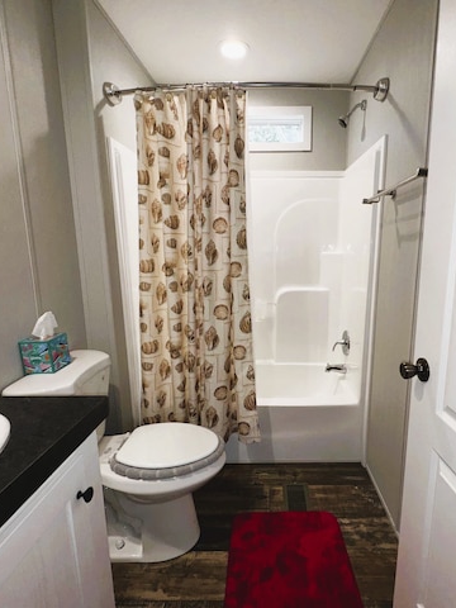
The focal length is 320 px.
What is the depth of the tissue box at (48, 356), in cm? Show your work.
Edge pixels: (20, 358), (70, 350)
True size: about 19.1 cm
Size in pixels = sqrt((70 - 20)^2 + (358 - 350)^2) = 51 px
Distance from the camera = focal length * true size / size in pixels = 320 * 19.1 / 51 = 119.8 cm
